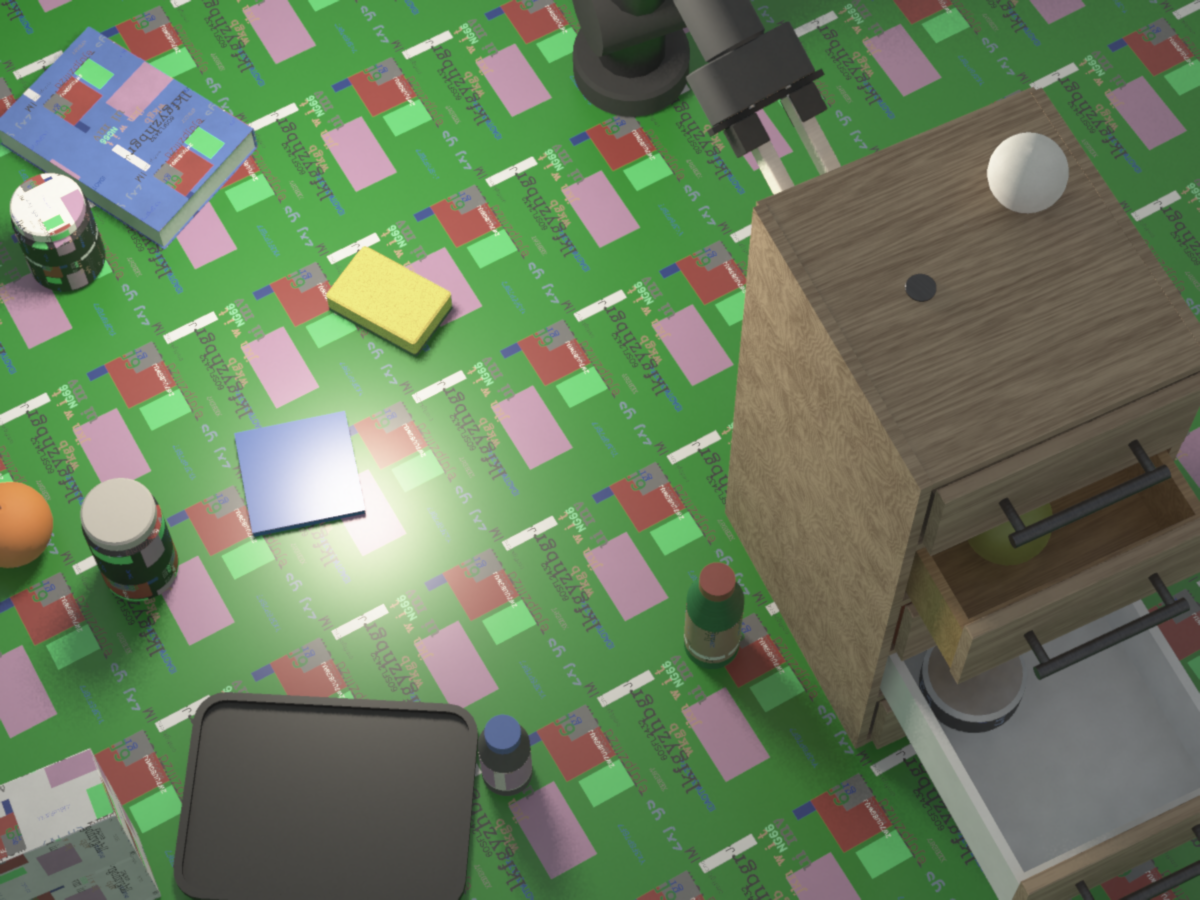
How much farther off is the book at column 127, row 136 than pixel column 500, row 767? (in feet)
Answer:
Looks like 1.1 feet.
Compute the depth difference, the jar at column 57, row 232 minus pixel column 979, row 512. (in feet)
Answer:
1.7 feet farther.
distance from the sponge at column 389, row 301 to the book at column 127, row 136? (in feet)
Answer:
About 1.0 feet.
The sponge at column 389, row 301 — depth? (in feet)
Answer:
About 7.7 feet from the camera.
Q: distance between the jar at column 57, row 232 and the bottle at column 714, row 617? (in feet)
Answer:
2.3 feet
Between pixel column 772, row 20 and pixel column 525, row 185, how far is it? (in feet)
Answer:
I get 1.0 feet.
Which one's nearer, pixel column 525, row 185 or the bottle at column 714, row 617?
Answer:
The bottle at column 714, row 617 sits closer.
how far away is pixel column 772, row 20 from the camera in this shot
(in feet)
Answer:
8.3 feet, roughly.
